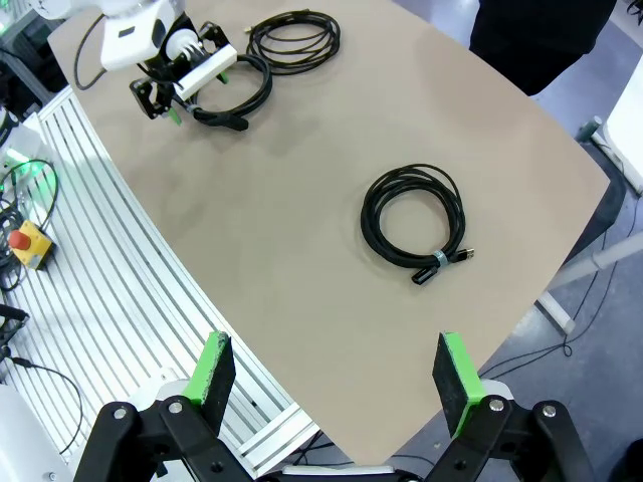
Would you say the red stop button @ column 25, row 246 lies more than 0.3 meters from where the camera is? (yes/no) Yes.
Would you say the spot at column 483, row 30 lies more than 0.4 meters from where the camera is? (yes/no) Yes.
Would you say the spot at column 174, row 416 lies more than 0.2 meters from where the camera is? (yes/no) No.
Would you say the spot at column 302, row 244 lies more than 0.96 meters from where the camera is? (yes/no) No.
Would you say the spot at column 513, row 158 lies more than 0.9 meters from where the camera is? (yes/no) No.
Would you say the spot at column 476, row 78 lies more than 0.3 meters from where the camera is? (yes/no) Yes.
